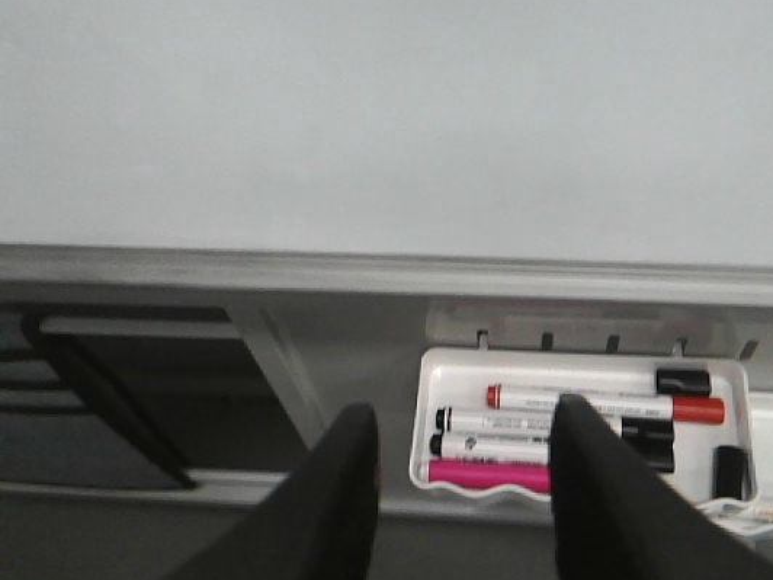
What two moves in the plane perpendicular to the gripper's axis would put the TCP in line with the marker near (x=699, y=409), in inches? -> right: 5.5 inches; down: 6.5 inches
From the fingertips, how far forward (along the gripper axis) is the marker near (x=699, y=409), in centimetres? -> roughly 26.7 centimetres
